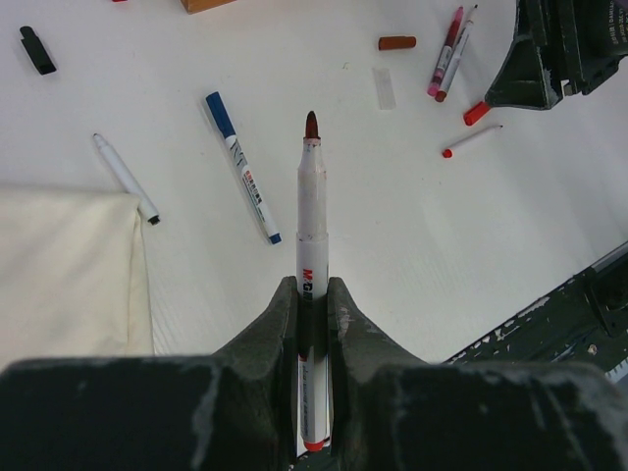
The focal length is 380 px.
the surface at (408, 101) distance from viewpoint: 392mm
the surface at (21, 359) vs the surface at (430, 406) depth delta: 227mm
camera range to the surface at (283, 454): 70mm
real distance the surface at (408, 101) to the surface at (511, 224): 174mm
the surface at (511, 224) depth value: 415mm
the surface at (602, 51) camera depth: 283mm
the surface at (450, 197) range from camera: 395mm
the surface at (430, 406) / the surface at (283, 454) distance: 50mm
